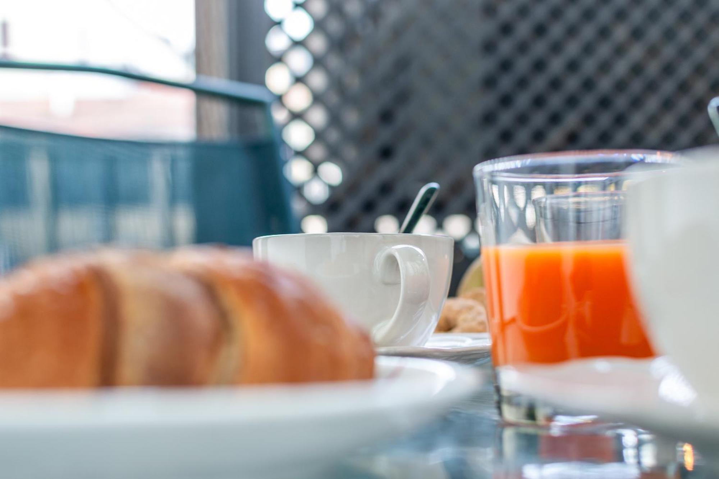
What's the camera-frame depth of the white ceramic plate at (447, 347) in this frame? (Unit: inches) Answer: 18.6 inches
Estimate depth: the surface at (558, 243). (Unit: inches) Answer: 16.9 inches
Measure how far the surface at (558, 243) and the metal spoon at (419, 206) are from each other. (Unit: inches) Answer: 7.1 inches
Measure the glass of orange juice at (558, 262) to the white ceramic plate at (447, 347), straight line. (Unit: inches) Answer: 2.7 inches
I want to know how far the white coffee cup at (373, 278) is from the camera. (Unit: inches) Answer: 20.2 inches
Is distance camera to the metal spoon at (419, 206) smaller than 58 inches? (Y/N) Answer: Y
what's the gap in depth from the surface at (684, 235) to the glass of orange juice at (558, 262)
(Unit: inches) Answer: 3.2 inches
